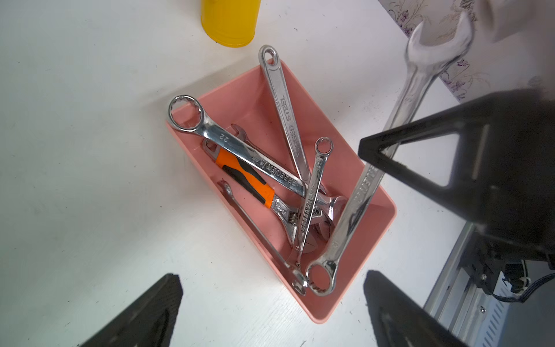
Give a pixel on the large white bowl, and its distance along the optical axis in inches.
Not found.
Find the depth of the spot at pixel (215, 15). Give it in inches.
Approx. 11.4 inches.
